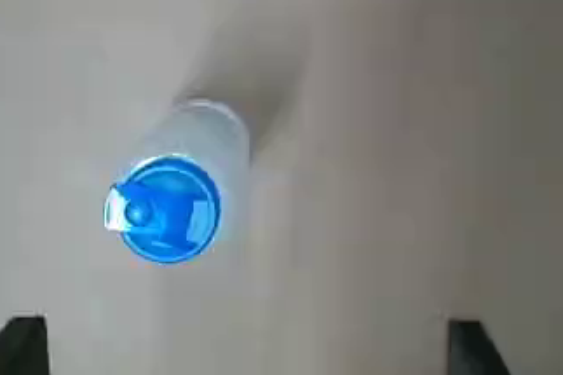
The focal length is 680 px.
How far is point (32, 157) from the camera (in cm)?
63.3
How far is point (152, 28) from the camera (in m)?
0.63
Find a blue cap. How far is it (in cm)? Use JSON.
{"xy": [166, 206], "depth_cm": 41.0}
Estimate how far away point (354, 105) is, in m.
0.65
